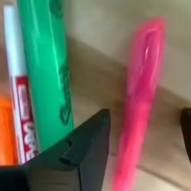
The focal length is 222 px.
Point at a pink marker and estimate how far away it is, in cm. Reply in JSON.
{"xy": [136, 99], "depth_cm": 9.8}
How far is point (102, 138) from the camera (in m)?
0.09
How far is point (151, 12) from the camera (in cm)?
9.7
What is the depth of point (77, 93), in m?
0.10
